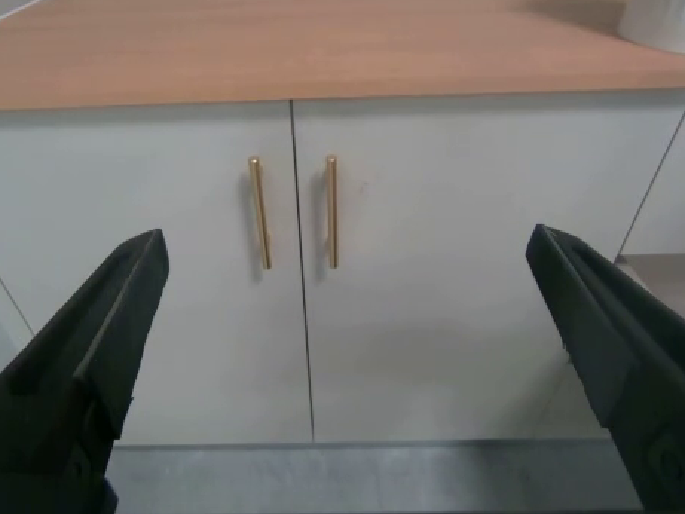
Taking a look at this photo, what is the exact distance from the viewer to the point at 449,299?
69.2 centimetres

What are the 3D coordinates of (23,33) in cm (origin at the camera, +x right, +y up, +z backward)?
(-43.1, 30.2, -62.8)

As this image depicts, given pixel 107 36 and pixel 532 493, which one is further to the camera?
pixel 532 493

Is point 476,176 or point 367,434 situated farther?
point 367,434

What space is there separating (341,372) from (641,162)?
0.505 meters

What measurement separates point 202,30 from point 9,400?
653mm

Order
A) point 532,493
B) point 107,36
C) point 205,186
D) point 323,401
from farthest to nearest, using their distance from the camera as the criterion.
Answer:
1. point 532,493
2. point 323,401
3. point 107,36
4. point 205,186

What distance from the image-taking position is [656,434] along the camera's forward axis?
0.267 ft

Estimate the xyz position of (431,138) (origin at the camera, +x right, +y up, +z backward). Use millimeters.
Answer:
(94, 126, -525)

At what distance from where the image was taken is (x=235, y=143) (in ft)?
1.678

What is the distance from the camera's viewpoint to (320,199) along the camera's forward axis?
0.569 metres

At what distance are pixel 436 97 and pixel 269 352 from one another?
45.1 cm

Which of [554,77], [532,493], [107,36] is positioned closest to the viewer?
[554,77]

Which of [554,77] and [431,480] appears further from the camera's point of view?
[431,480]

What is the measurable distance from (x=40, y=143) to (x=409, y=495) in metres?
0.867

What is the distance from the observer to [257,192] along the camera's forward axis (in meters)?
0.520

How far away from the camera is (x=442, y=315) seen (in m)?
0.715

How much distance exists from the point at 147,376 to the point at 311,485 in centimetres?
41.0

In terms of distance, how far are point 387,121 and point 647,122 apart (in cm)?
27.6

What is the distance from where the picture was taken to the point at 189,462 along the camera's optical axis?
97.6 cm

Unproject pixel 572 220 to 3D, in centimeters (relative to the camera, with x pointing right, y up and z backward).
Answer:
(28.1, 4.5, -60.9)

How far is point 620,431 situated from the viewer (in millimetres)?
91

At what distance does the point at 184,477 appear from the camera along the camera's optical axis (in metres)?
0.955
